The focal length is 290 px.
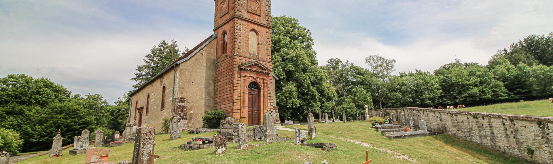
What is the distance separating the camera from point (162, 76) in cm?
2645

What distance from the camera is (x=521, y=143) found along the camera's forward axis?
11.3 metres

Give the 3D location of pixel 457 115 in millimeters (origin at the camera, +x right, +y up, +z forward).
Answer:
(10117, -1872, 16203)

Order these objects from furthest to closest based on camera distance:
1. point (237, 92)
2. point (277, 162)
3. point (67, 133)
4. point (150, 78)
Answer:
point (150, 78), point (67, 133), point (237, 92), point (277, 162)

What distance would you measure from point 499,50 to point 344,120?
151ft

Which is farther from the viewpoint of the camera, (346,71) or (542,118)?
(346,71)

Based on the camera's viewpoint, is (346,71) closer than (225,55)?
No

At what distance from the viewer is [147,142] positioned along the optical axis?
816 cm

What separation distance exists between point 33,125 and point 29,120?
101 centimetres

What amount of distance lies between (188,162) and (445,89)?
43.6 meters

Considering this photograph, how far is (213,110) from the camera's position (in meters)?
22.9

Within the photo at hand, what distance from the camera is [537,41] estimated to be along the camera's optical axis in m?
51.0

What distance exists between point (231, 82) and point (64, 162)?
11248 mm

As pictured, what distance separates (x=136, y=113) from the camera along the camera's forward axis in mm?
33531

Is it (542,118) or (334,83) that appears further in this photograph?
(334,83)

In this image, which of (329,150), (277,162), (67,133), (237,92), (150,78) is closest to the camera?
(277,162)

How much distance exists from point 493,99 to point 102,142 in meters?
46.2

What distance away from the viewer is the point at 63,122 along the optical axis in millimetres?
29406

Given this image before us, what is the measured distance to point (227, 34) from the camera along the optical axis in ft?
79.2

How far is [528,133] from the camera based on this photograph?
11.1m

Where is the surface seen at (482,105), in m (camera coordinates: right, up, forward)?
(28.46, -3.21, 40.16)

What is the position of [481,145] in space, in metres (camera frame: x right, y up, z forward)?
(9.71, -3.03, 13.78)

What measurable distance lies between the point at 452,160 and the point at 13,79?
4046 centimetres
